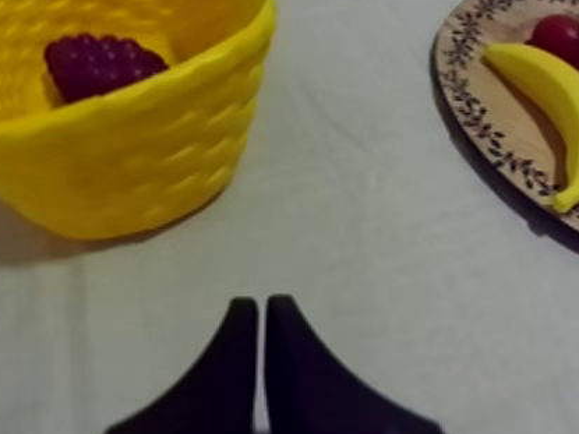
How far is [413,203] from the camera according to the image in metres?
0.324

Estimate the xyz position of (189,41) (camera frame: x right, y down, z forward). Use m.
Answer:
(-0.078, -0.138, 0.403)

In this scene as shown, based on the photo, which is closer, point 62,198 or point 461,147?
point 62,198

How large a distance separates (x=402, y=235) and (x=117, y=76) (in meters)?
0.201

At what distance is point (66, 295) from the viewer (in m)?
0.290

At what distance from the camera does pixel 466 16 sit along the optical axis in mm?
425

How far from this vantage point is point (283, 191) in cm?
33.1

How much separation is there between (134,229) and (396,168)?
0.167 metres

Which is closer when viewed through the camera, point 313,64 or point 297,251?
point 297,251

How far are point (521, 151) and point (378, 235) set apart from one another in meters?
0.119

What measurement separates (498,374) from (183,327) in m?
0.169

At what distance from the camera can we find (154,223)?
30.3 centimetres

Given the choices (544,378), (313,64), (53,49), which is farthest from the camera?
(313,64)

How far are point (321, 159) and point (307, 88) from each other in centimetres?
7.0

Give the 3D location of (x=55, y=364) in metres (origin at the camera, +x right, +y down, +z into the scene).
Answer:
(-0.126, 0.081, 0.265)

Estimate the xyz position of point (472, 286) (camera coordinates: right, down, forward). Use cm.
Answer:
(10.3, 3.9, 28.9)

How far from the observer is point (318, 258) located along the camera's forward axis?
30.3 centimetres

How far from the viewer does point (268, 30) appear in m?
0.251

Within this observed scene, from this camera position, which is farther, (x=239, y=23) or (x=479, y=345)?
(x=239, y=23)

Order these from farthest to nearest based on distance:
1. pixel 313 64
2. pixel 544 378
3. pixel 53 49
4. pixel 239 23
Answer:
pixel 313 64
pixel 53 49
pixel 239 23
pixel 544 378

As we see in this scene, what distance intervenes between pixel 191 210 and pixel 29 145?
11.6cm

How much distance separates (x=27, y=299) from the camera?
288 millimetres

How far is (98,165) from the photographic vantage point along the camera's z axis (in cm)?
24.2
